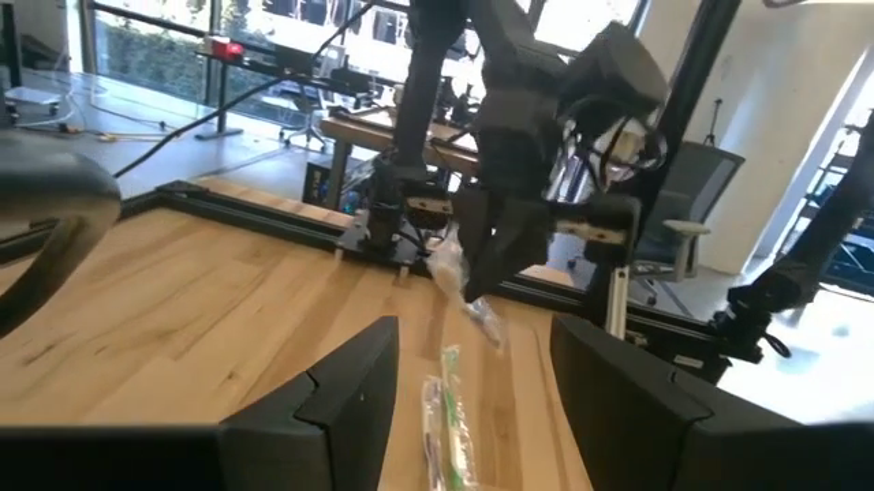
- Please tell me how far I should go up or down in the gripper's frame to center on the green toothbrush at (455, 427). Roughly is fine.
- Down: 25 centimetres.
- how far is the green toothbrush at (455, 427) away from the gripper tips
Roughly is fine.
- Approx. 34 centimetres.
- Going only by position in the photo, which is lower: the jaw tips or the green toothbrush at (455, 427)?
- The green toothbrush at (455, 427).
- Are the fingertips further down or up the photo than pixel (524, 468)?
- Up.
